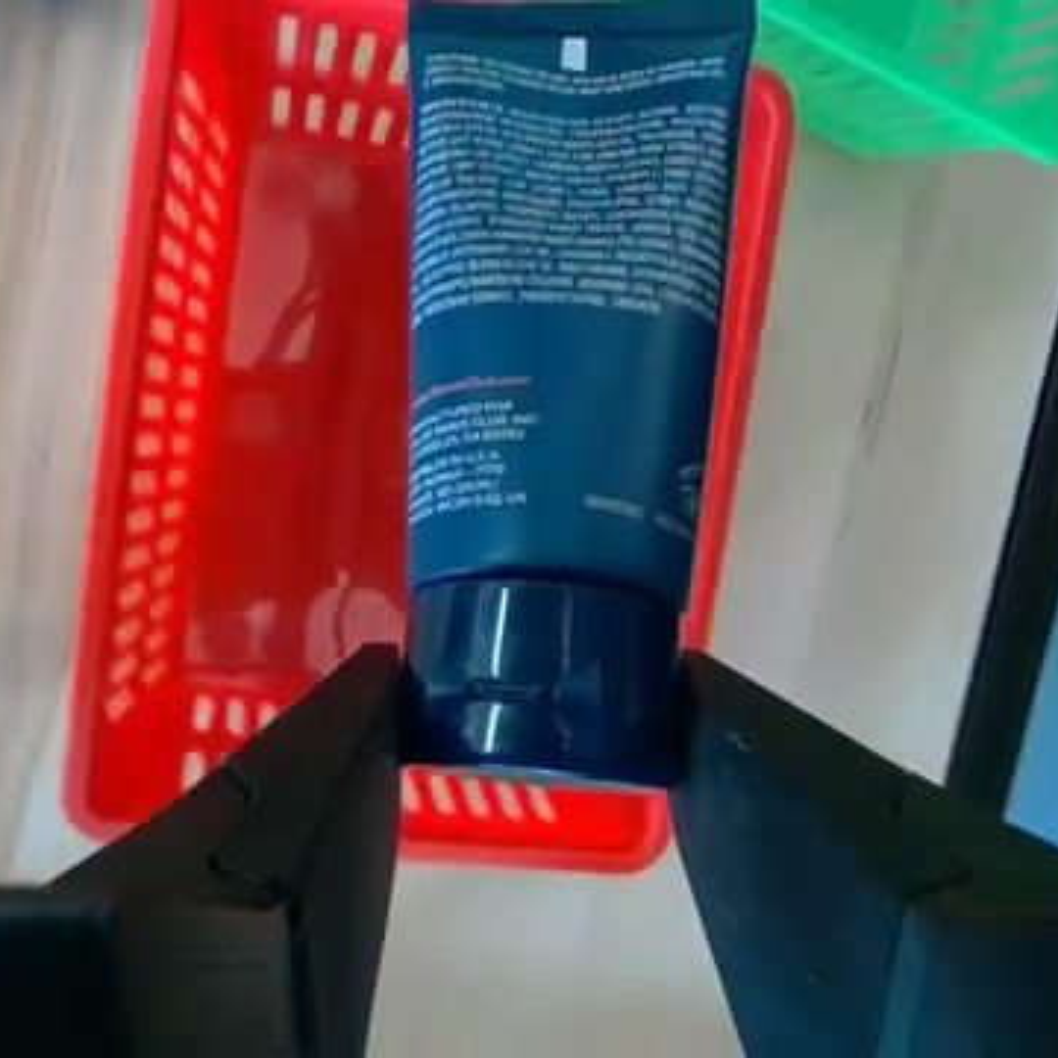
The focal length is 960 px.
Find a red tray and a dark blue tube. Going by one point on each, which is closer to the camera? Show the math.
Red tray: at (245, 553), depth ≈ 21.9 cm
Dark blue tube: at (580, 98), depth ≈ 8.9 cm
Comparison: 8.9 < 21.9
Closer: dark blue tube
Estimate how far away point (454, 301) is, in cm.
9.1
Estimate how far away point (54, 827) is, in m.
0.221
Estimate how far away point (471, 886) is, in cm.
24.5
